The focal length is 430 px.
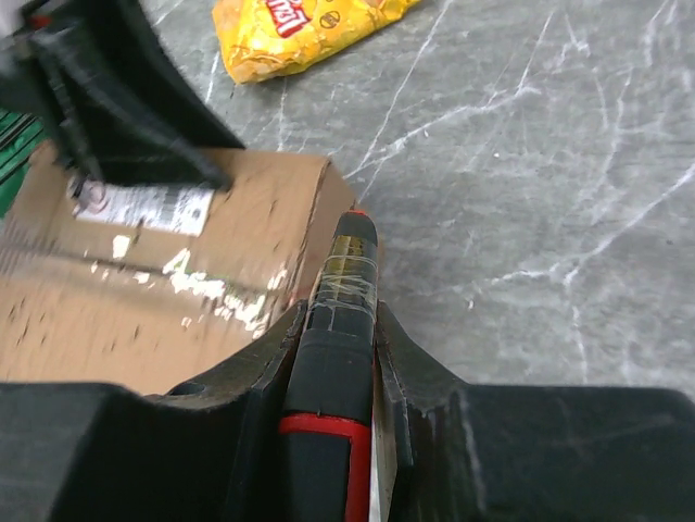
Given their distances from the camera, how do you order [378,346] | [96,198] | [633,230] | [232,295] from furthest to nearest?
[633,230] → [96,198] → [232,295] → [378,346]

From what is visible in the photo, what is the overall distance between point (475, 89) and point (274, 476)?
455 millimetres

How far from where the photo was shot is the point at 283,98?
0.516m

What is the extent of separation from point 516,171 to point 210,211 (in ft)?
0.969

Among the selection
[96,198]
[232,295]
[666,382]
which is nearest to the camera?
[232,295]

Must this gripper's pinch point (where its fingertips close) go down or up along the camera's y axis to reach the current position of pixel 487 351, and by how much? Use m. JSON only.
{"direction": "down", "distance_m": 0.067}

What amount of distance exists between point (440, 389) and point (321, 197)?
20.3 centimetres

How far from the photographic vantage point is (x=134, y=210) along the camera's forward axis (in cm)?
29.9

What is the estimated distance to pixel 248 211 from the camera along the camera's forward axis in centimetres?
27.4

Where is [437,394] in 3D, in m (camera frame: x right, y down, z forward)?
(0.014, 0.023, 0.074)

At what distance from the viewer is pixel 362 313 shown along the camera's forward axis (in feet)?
0.350

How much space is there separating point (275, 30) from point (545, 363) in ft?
1.537

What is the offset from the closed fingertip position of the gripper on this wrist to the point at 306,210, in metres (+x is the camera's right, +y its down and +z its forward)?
(-0.024, -0.048, 0.112)

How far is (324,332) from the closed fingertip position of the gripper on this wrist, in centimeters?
5.2

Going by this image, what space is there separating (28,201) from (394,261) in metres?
0.316

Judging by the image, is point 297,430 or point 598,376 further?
point 598,376

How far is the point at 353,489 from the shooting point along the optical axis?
2.87 inches

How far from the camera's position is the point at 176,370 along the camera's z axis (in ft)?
0.825

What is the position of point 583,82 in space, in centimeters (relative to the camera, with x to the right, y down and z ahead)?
(22.7, -17.6, 42.1)

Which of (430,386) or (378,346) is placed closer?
(430,386)

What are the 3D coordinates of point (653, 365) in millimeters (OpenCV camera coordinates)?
(249, 90, 354)

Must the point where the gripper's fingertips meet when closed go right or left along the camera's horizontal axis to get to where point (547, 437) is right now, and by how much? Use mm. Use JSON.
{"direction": "right", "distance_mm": 20}

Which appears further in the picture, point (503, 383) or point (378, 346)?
point (503, 383)

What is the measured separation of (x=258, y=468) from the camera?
7.2 cm

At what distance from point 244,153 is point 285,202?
1.96 inches

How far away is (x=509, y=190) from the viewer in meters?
0.418

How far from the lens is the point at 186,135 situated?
0.928 feet
